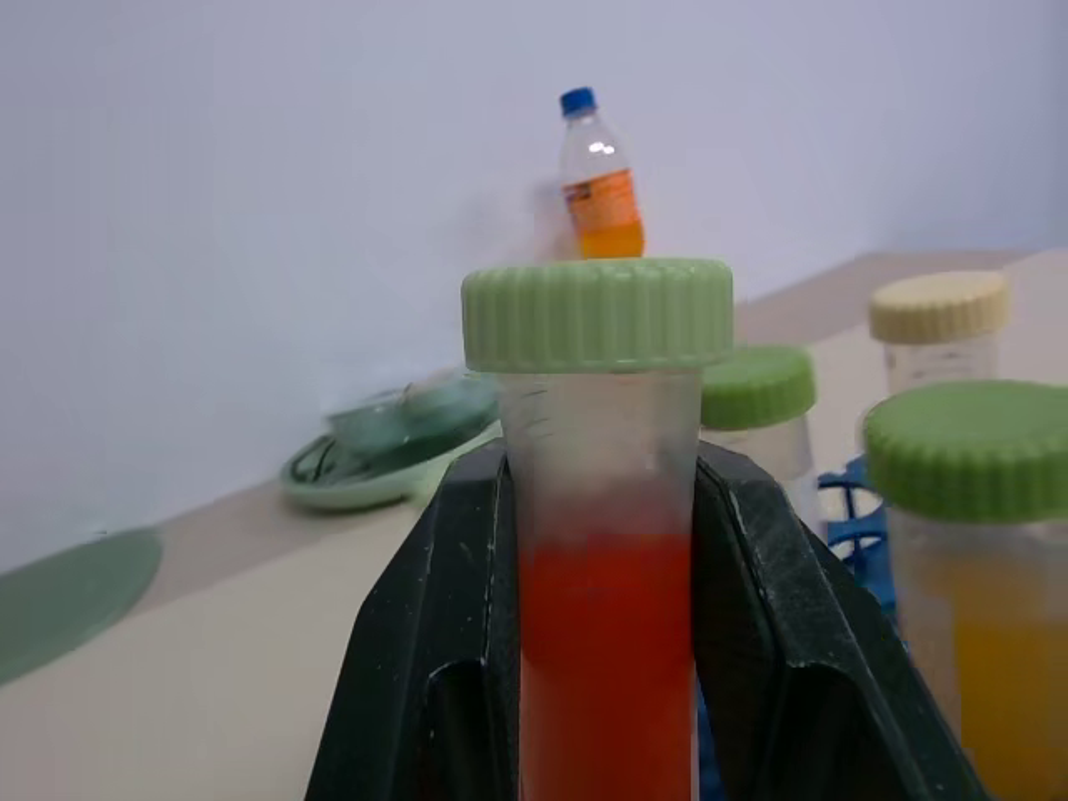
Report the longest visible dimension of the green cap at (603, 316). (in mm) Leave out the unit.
31
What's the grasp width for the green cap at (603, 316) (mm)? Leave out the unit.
12
